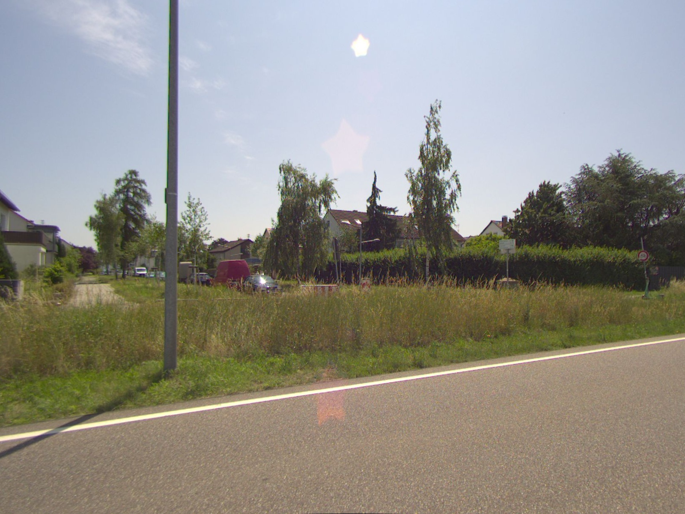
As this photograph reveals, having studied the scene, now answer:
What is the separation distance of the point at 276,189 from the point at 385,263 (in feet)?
42.5

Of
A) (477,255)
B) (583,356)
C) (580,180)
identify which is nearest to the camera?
(583,356)

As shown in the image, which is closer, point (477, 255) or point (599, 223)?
point (477, 255)

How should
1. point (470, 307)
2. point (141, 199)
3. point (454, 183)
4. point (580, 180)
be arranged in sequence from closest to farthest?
point (470, 307) → point (454, 183) → point (580, 180) → point (141, 199)

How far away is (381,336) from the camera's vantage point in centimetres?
769

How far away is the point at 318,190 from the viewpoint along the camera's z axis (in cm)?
4117

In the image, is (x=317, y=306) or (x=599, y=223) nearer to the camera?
(x=317, y=306)

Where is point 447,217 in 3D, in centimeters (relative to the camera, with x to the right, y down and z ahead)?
(694, -251, 2766)

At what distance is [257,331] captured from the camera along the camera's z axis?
705 cm

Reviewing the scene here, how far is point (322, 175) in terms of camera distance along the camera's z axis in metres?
41.9

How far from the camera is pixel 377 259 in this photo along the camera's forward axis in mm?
38975

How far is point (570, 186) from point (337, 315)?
139 ft

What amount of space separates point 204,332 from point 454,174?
75.4ft

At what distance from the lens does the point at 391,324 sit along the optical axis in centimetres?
812

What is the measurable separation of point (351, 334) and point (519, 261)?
26273mm

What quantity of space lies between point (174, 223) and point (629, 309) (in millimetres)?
28104

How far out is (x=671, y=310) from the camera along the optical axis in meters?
12.6

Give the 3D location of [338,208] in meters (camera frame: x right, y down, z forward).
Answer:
(-0.51, -6.41, 58.54)

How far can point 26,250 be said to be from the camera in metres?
32.8

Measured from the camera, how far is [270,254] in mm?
38896

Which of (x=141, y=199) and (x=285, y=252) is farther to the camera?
(x=141, y=199)

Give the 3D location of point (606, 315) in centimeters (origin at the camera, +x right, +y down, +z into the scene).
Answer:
(713, 151, 1114)

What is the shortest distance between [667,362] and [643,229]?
38.8 meters
